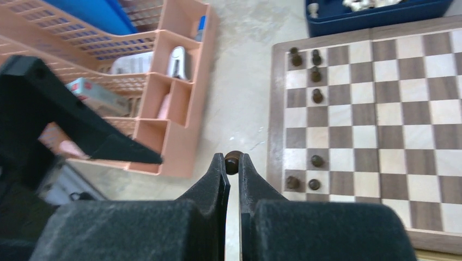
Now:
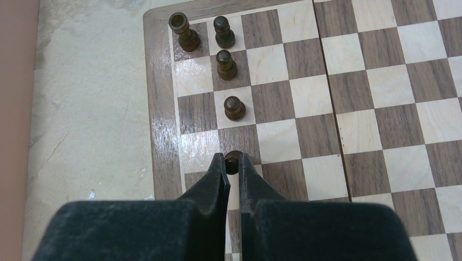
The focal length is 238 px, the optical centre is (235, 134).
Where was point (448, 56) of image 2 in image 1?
[457, 75]
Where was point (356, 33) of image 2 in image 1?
[395, 60]
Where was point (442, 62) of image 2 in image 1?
[452, 78]
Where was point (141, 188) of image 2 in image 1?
[258, 137]
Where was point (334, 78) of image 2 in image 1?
[378, 83]
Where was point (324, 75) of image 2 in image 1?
[372, 82]
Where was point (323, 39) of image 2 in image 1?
[375, 62]
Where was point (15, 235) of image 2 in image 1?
[194, 152]
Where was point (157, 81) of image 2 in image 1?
[277, 80]
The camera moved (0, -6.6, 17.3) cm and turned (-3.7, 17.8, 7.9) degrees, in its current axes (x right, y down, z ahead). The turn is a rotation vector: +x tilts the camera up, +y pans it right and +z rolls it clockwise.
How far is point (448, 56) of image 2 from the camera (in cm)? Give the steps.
Same point in image 1: (457, 75)
Lens distortion: small
Corrected for the turn = (457, 75) rotated by (3.7, -17.8, -7.9) degrees = (341, 51)
Disparity in x = 341 - 448 = -107 px
Pixels from centre = 341 - 235 = 106 px
Depth = (focal length * move right - pixels from centre * move ahead) / disparity = (238 * 0 - 106 * 17.3) / (-107) = (0 - 1833.8) / (-107) = -1833.8 / (-107) = 17.1 cm
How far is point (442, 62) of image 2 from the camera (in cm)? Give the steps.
Same point in image 1: (452, 78)
Lens distortion: small
Corrected for the turn = (452, 78) rotated by (3.7, -17.8, -7.9) degrees = (338, 54)
Disparity in x = 338 - 442 = -104 px
Pixels from centre = 338 - 235 = 103 px
Depth = (focal length * move right - pixels from centre * move ahead) / disparity = (238 * 0 - 103 * 17.3) / (-104) = (0 - 1781.9) / (-104) = -1781.9 / (-104) = 17.1 cm
